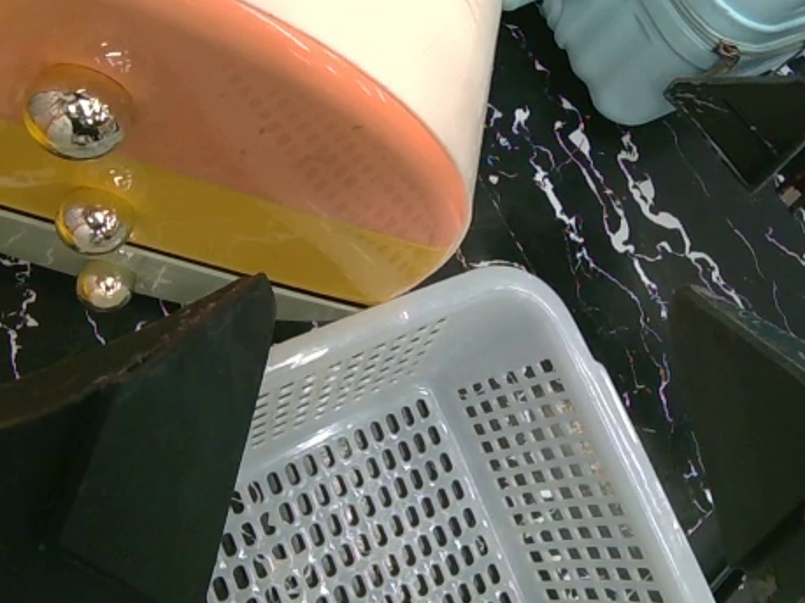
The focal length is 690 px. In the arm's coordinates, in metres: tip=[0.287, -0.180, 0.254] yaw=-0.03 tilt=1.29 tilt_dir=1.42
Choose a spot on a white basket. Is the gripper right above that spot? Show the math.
White basket: at (446, 537)
Going straight down, the gripper lands at: (315, 397)
Error right in the image ≈ 0.086 m
Error up in the image ≈ -0.060 m
Image right, in the arm's axes = (cos(yaw), sin(yaw)) = (cos(-0.03), sin(-0.03)) = (1.000, -0.030)
Image up, in the arm's axes = (-sin(yaw), cos(yaw)) = (0.030, 1.000)
Move = error right × image right + error up × image up = 0.086 × (1.000, -0.030) + (-0.060) × (0.030, 1.000) = (0.084, -0.063) m
Target = tip + move = (0.287, -0.180) + (0.084, -0.063) = (0.371, -0.243) m
Length of the move = √(0.084² + (-0.063)²) = 0.105 m
Lined up (within 0.02 m)? 0.105 ≥ 0.02, so no
